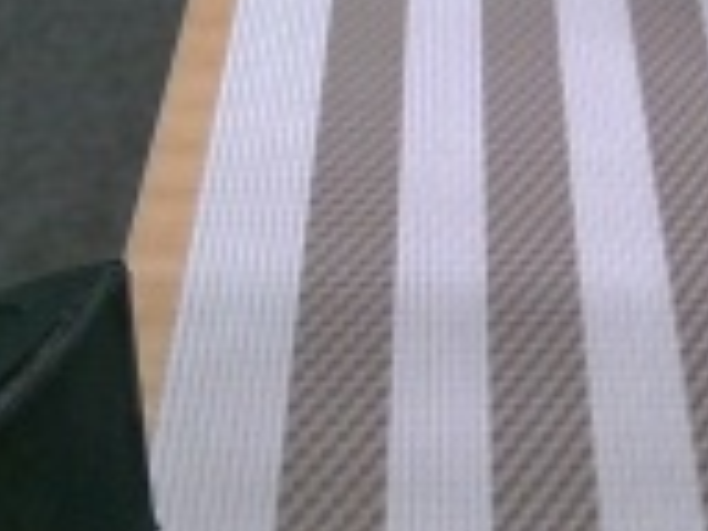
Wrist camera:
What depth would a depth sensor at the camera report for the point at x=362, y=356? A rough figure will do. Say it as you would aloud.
fourteen centimetres
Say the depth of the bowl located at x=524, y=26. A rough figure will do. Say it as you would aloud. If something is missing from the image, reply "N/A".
N/A
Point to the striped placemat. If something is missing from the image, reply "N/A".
x=611, y=284
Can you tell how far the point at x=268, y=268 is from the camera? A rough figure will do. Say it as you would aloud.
fifteen centimetres
